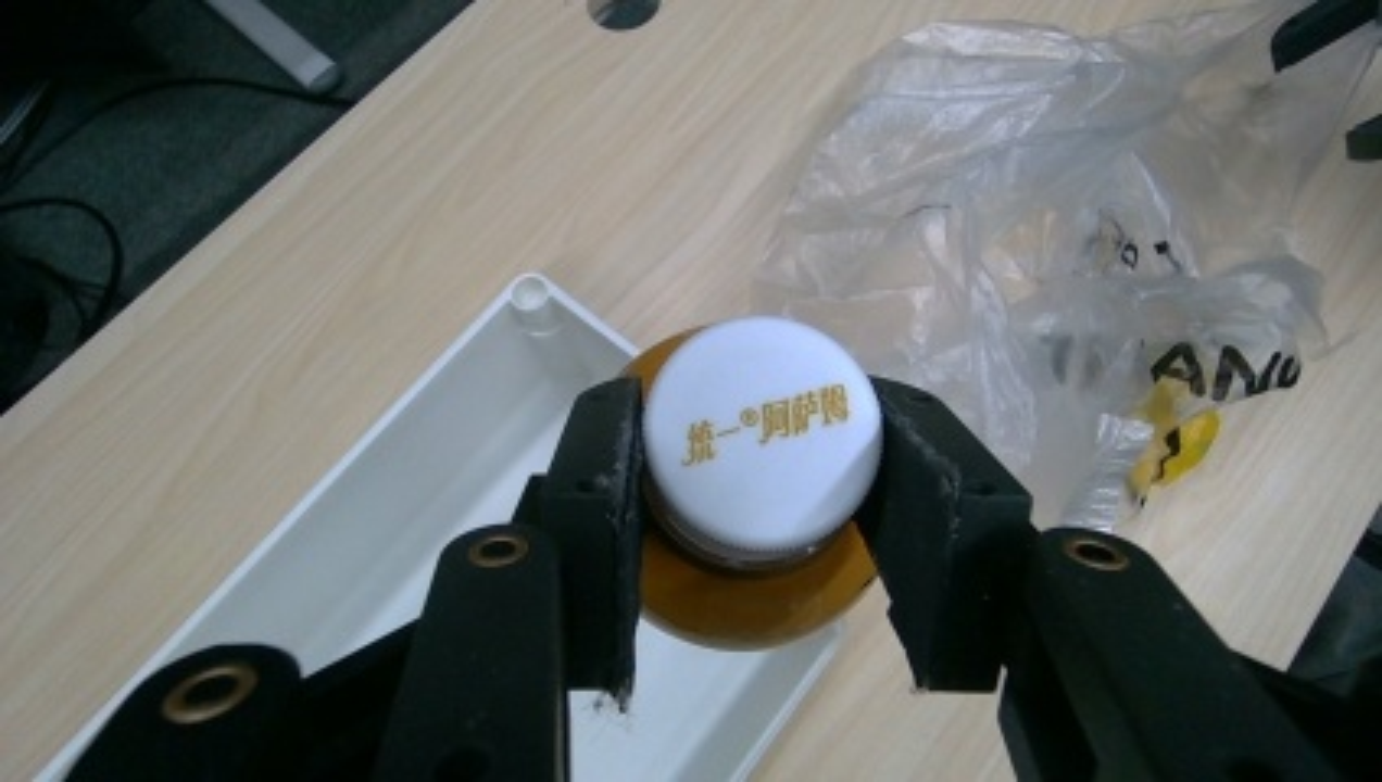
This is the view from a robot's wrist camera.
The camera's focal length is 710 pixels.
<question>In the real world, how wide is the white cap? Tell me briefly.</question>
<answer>1.2 inches</answer>
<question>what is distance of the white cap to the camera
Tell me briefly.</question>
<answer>Somewhere near 3.6 inches.</answer>
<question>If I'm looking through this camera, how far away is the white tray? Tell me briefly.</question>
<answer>I'd say 13.4 inches.</answer>
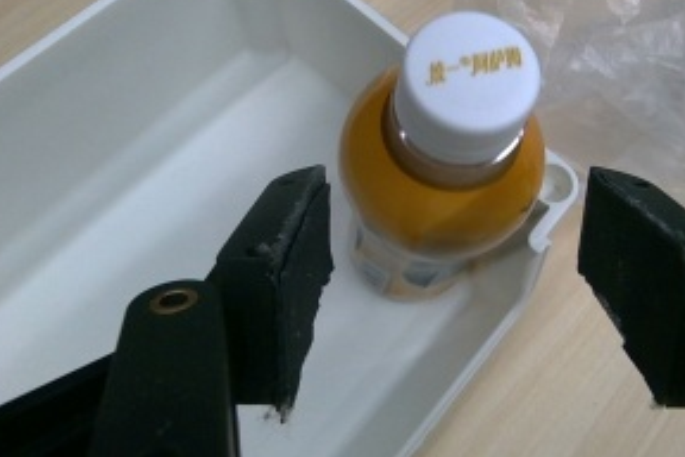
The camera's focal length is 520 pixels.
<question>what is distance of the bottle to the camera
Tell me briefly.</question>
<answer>Somewhere near 4.4 inches.</answer>
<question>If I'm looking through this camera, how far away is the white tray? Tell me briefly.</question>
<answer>I'd say 10.1 inches.</answer>
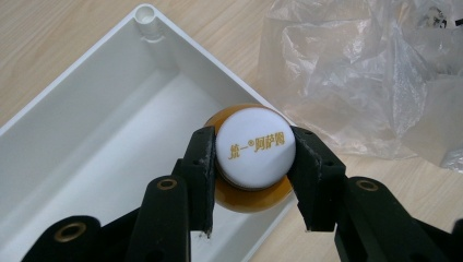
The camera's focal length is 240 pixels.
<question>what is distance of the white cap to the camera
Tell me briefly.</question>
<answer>Somewhere near 3.6 inches.</answer>
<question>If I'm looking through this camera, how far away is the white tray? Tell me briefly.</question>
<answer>I'd say 10.0 inches.</answer>
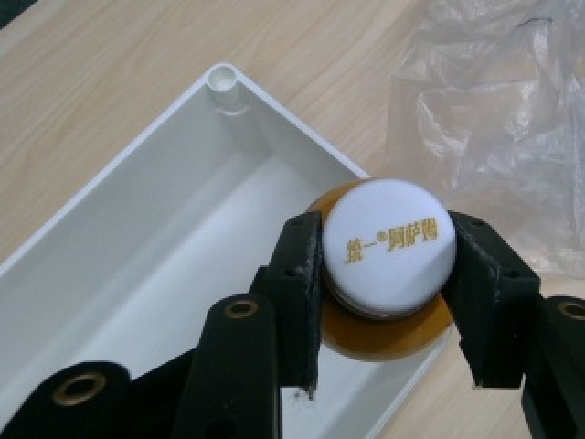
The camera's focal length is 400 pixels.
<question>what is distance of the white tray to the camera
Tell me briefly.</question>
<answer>Somewhere near 11.3 inches.</answer>
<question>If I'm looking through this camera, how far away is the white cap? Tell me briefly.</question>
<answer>I'd say 3.6 inches.</answer>
